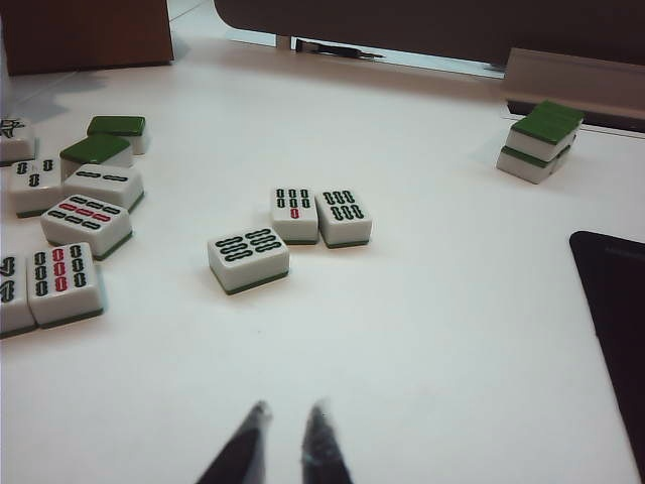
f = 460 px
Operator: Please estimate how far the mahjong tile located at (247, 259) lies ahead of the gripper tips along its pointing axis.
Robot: 18.2 centimetres
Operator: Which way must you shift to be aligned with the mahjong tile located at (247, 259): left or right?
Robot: Left
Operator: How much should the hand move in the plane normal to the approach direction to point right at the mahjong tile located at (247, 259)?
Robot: 4.5 centimetres to the left, then 6.9 centimetres down
